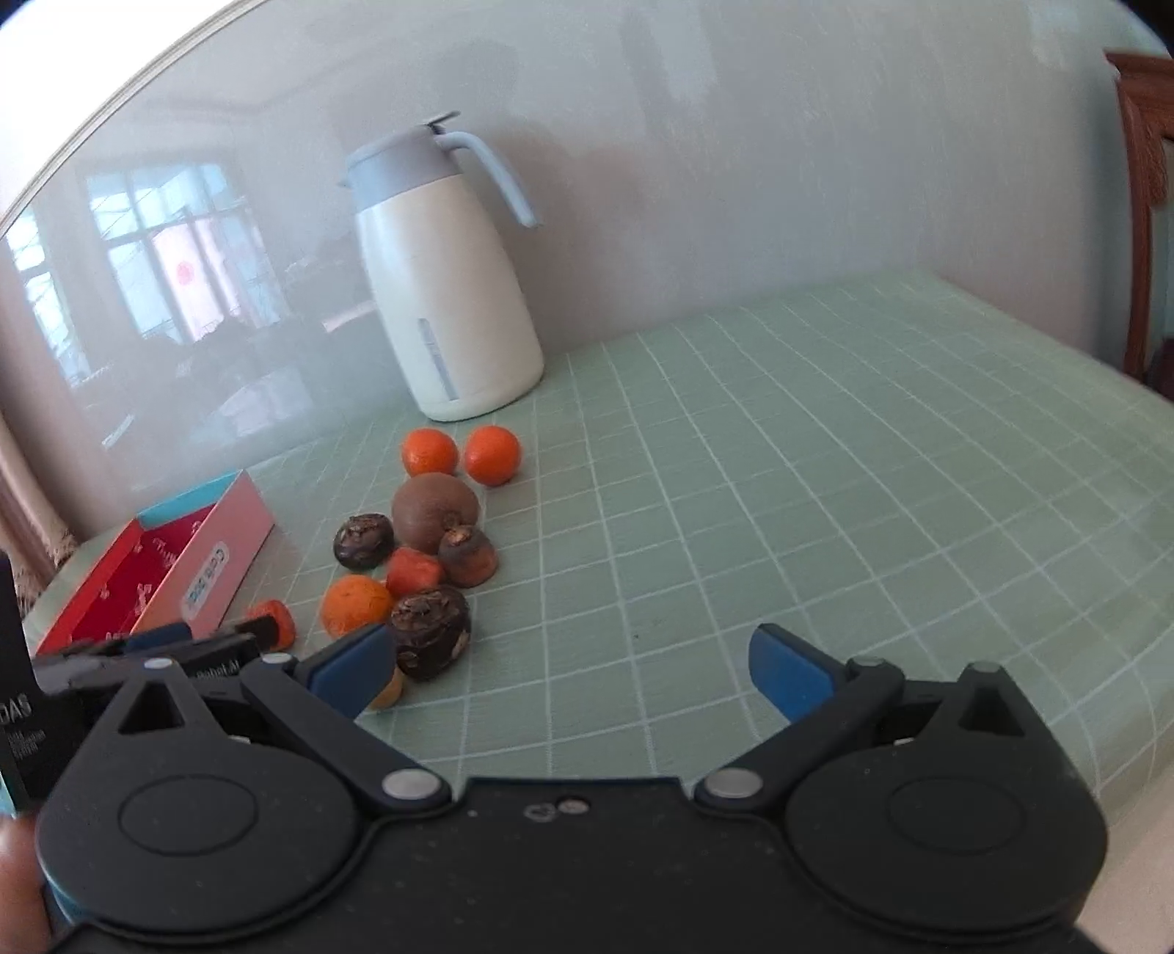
To bring the brown kiwi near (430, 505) over to the white thermos jug, does the robot need to move it down or up in the image?
up
State whether the white thermos jug lies to the right or left of the box near (181, 561) as seen in the image.
right
Tell me the move, in the camera's own directions (left/right, up/down, forward/back), that brings the box near (181, 561) to where the brown kiwi near (430, 505) is. In mm, please. Use signs: + is left and up and forward.
-186, 39, 0
Is the measured width of the brown kiwi below 100 mm? True or false?
True
